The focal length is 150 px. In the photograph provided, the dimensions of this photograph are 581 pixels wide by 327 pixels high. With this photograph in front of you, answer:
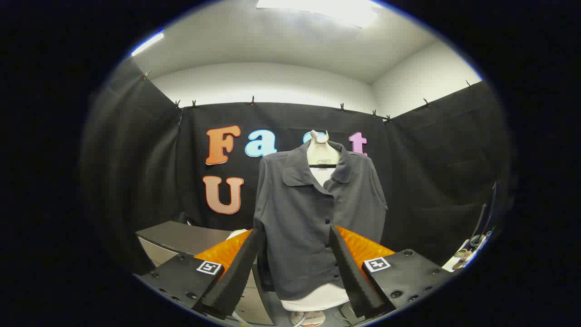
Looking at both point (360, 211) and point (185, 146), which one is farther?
point (185, 146)

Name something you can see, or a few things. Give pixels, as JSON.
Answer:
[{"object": "black cloth wall", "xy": [430, 172]}, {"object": "ceiling light", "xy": [327, 9]}, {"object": "grey counter", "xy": [181, 238]}]

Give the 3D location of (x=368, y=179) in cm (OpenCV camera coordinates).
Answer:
(25.6, 5.8, 46.1)

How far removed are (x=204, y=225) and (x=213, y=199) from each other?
0.295 m

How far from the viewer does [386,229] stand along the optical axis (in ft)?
3.578

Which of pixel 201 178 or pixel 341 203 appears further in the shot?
pixel 201 178

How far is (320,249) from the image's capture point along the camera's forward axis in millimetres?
368

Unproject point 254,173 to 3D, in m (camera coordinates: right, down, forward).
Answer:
(-0.292, 0.071, 1.033)

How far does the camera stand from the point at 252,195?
1.013 m

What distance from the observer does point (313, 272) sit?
340 mm

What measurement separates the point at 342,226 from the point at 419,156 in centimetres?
119.2

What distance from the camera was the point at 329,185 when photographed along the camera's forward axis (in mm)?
433

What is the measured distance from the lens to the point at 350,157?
0.467 meters

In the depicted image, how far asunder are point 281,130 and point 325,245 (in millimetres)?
956

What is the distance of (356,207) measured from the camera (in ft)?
1.375

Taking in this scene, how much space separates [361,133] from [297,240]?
3.947 ft

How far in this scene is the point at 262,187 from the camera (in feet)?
1.388
